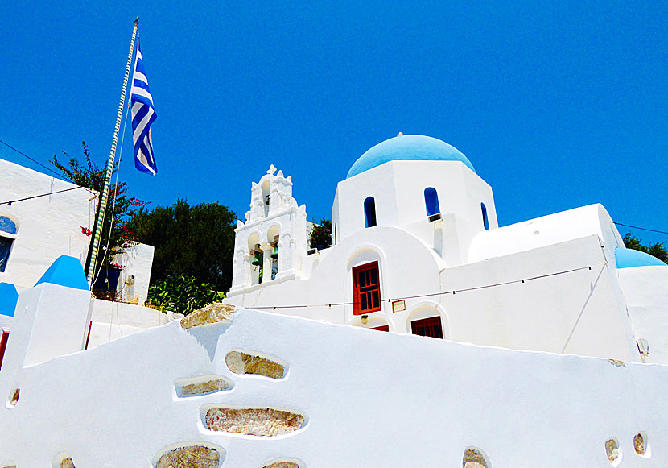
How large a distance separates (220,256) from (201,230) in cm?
175

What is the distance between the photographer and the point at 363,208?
50.0ft

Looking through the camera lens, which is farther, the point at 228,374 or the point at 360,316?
the point at 360,316

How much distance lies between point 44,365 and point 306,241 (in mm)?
10342

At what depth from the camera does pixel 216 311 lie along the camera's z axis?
15.4 ft

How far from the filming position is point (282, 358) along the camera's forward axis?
4.79 metres

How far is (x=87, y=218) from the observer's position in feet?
40.3

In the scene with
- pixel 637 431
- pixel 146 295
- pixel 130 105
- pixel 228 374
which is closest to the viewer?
pixel 228 374

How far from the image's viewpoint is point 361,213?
1520 cm

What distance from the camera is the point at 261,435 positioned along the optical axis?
4461mm

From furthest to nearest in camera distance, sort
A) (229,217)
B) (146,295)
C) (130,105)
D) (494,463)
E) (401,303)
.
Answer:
1. (229,217)
2. (146,295)
3. (401,303)
4. (130,105)
5. (494,463)

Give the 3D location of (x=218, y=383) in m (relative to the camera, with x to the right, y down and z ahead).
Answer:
(-1.12, 1.45, 4.59)

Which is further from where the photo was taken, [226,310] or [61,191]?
[61,191]

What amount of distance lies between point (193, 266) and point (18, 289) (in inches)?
587

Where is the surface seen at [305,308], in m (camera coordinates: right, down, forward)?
(-0.85, 2.22, 14.01)

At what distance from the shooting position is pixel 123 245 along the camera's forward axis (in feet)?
48.5

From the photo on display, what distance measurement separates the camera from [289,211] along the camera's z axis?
15891 millimetres

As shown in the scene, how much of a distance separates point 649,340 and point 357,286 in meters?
7.21

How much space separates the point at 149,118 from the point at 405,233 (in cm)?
698

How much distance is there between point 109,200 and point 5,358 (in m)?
8.89

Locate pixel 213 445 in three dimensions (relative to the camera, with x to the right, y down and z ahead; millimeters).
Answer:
(-1090, 1917, 4281)

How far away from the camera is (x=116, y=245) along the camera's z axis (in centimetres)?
1445
